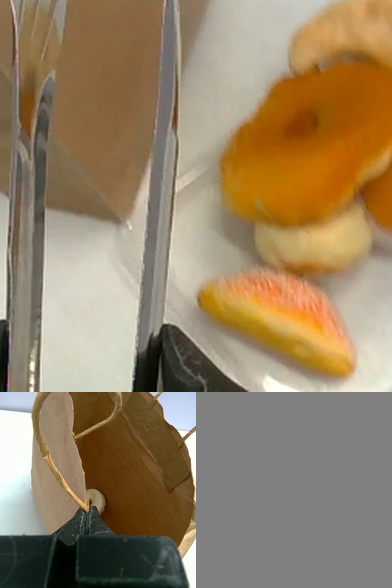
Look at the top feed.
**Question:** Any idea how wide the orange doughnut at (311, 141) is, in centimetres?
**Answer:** 13.7 centimeters

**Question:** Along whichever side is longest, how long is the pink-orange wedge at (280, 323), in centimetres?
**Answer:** 10.1 centimeters

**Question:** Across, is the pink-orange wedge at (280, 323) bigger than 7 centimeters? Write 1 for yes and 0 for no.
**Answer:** 0

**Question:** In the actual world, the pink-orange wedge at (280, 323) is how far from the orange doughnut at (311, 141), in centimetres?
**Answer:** 12.1 centimeters

